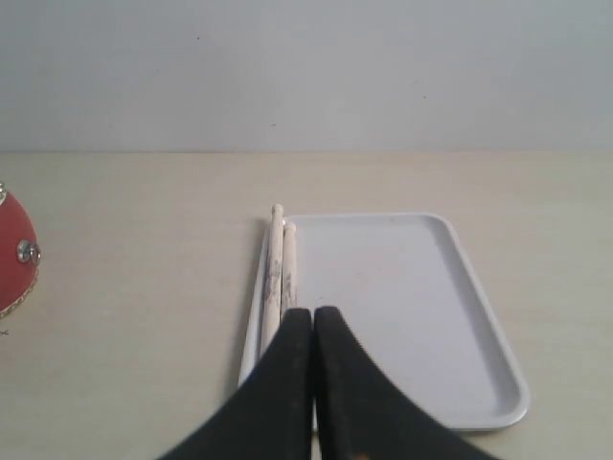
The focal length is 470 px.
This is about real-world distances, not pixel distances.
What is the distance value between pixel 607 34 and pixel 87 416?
64.8 centimetres

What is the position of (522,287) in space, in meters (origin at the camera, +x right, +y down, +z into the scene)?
(0.188, 0.066, 0.412)

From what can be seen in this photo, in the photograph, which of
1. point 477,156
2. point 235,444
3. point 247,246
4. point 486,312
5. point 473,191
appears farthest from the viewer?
point 477,156

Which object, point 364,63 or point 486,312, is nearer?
point 486,312

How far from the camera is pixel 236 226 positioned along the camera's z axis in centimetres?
51.2

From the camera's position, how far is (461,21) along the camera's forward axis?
0.554 metres

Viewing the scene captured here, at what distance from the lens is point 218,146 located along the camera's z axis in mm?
680

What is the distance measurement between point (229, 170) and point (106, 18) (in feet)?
0.769

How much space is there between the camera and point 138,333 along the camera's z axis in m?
0.382

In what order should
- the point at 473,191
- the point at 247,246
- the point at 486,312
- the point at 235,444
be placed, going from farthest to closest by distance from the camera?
the point at 473,191, the point at 247,246, the point at 486,312, the point at 235,444

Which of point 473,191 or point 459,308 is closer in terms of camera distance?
point 459,308

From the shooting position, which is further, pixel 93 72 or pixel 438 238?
pixel 93 72

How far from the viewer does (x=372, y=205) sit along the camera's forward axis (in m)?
0.541

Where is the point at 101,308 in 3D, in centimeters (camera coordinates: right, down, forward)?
(-17.6, 8.3, 41.0)

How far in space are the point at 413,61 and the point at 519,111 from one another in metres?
0.158

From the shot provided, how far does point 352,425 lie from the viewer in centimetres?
6.8

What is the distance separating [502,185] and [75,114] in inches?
22.66

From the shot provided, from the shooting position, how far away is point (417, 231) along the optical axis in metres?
0.490

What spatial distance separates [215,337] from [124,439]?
94mm

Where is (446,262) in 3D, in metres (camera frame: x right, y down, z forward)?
(0.133, 0.048, 0.446)

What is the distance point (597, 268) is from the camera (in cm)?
43.0

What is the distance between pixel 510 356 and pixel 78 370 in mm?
318

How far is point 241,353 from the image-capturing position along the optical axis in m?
0.360
